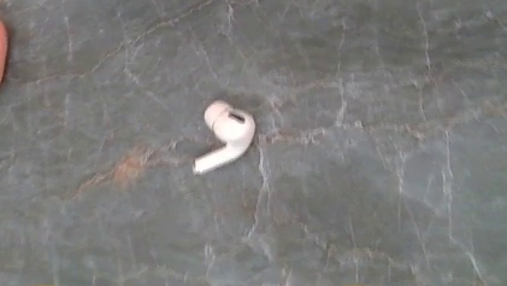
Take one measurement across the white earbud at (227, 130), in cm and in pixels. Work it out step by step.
Physical size ≈ 2.5 cm
Opposite edges: (221, 165), (232, 107)
Apparent size = √((232 − 221)² + (165 − 107)²) = 59 px
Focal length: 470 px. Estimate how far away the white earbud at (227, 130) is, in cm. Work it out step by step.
Depth = focal length × physical size ÷ apparent size = 470 × 2.5 ÷ 59 = 19.9 cm
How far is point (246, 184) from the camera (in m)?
0.198
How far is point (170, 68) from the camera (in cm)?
21.1
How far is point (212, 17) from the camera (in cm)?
20.6
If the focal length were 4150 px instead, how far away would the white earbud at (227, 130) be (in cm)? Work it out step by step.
Depth = focal length × physical size ÷ apparent size = 4150 × 2.5 ÷ 59 = 175.8 cm
